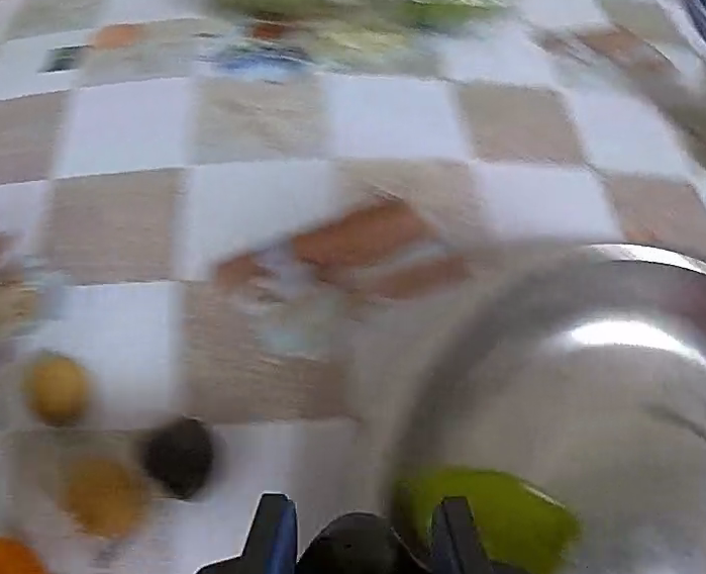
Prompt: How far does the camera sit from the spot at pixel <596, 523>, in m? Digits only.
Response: 0.207

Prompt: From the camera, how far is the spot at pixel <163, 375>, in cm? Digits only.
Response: 22.6

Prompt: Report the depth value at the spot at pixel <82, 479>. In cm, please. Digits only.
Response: 18.4

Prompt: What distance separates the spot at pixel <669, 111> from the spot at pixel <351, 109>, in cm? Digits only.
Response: 19.7

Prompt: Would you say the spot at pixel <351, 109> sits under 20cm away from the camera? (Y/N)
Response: N

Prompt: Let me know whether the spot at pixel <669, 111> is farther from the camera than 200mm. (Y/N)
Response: Y

